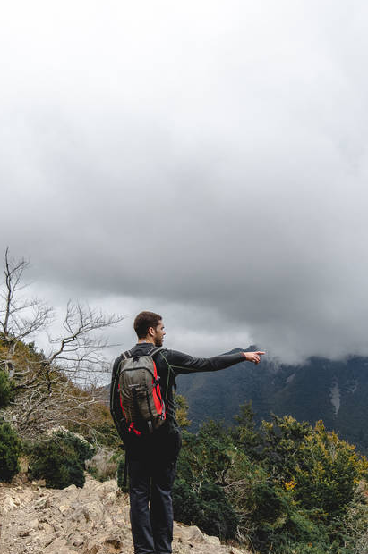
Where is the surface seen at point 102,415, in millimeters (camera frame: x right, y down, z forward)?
(-3749, 6532, 16577)

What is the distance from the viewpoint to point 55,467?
8.33m

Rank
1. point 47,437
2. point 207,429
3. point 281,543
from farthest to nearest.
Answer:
point 207,429 > point 47,437 > point 281,543

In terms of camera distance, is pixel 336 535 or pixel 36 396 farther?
pixel 36 396

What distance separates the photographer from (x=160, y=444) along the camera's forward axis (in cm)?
343

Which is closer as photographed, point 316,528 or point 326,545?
point 326,545

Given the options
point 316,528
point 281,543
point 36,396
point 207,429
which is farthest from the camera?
point 207,429

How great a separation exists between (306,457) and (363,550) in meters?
8.21

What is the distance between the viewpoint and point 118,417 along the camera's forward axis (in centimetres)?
347

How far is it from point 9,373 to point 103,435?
4.24m

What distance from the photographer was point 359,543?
7.08 m

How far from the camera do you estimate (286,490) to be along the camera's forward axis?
37.5 feet

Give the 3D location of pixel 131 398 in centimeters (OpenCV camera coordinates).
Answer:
(-48, 114, 328)

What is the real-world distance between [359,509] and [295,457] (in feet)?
11.8

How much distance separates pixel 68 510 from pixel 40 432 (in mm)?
5379

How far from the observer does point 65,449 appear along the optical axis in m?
9.27

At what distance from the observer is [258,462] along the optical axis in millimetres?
16760

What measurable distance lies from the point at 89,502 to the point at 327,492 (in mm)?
8779

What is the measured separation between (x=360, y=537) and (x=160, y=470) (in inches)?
302

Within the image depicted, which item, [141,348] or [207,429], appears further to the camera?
[207,429]

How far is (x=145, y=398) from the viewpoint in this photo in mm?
3254

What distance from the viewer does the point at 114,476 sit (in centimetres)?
912

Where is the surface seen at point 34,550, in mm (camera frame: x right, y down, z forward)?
(-2281, 4224, 5092)
